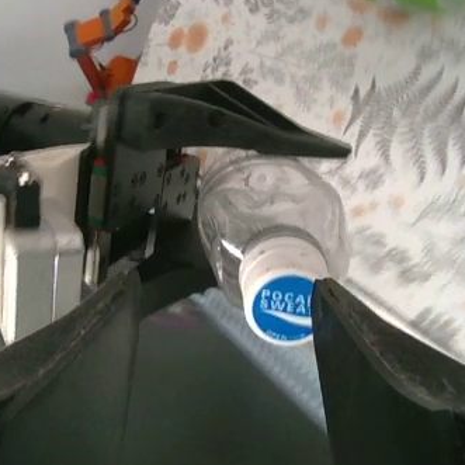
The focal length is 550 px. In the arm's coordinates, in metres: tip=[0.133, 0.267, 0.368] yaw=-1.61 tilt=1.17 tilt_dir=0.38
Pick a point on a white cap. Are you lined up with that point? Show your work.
White cap: at (280, 271)
Where the gripper would land if it went straight down: (295, 285)
Gap right in the picture: about -0.004 m
Gap up in the picture: about 0.005 m
Picture right, in the arm's axes = (cos(yaw), sin(yaw)) = (cos(-1.61), sin(-1.61)) = (-0.039, -0.999)
Picture up, in the arm's axes = (-sin(yaw), cos(yaw)) = (0.999, -0.039)
Move = gap right * picture right + gap up * picture up = -0.004 * (-0.039, -0.999) + 0.005 * (0.999, -0.039) = (0.005, 0.004) m
Target = tip + move = (0.133, 0.267) + (0.005, 0.004) = (0.138, 0.271) m
Length of the move = sqrt(0.005^2 + 0.004^2) = 0.006 m
Lined up (within 0.02 m)? 0.006 < 0.02, so yes
